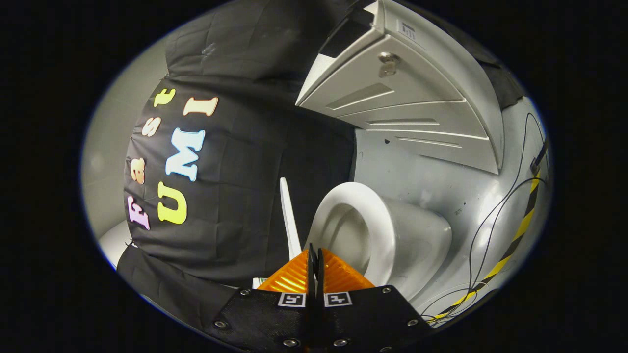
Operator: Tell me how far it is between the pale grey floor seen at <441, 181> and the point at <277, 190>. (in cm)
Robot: 91.2cm
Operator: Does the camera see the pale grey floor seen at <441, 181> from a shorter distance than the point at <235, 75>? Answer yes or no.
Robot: yes
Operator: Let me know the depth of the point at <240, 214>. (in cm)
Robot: 92.1cm
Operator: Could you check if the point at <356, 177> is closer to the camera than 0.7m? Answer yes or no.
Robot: no
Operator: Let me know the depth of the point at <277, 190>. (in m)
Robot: 1.007m
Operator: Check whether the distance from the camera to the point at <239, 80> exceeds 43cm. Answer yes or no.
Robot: yes
